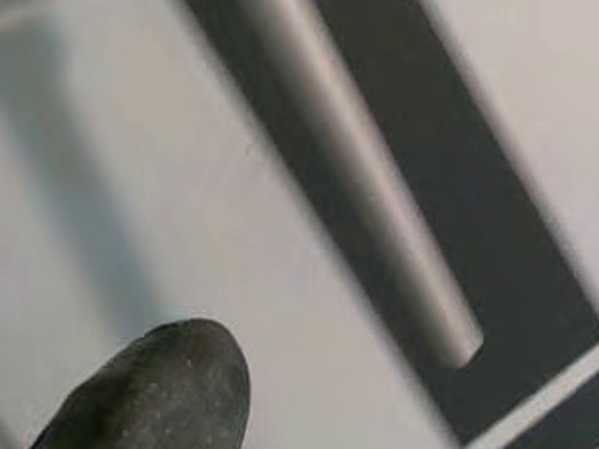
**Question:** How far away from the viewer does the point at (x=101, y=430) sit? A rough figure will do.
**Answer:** The camera is 7 cm from the point at (x=101, y=430).

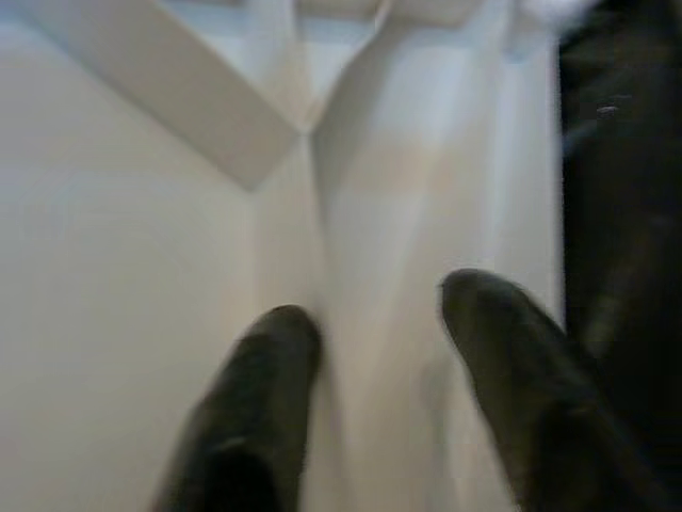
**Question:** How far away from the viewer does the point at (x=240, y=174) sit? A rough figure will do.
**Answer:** The camera is 12 cm from the point at (x=240, y=174).

